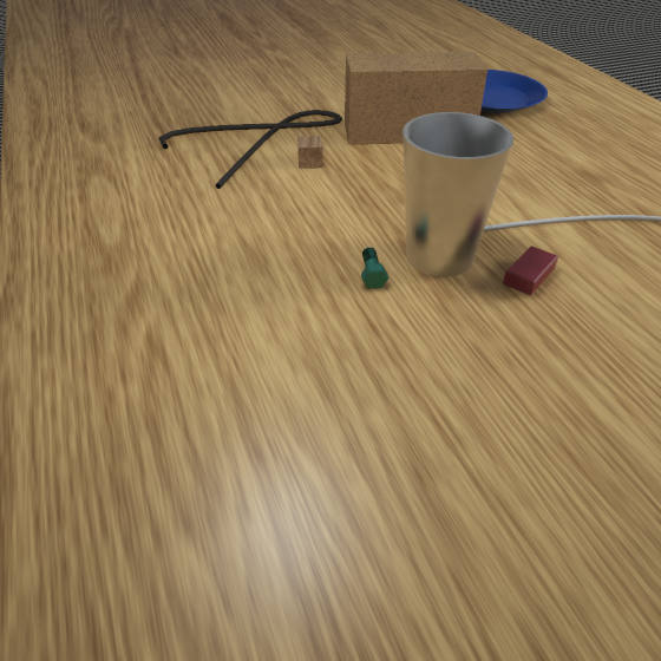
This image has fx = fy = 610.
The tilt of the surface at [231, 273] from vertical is 90 degrees.
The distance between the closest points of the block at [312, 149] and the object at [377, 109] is 4cm.
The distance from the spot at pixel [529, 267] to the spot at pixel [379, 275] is 12cm.
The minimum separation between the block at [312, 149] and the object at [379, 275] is 17cm.
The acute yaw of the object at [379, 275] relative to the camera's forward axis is 6 degrees.
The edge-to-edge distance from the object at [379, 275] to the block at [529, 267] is 9cm.
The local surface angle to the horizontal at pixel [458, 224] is 84 degrees.
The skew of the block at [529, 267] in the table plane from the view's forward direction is 38 degrees.
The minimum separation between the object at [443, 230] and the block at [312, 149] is 16cm.
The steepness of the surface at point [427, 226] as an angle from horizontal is 84 degrees.
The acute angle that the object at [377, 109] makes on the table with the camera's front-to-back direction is 86 degrees.
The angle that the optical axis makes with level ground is 42 degrees.
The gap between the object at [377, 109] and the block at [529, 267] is 23cm.
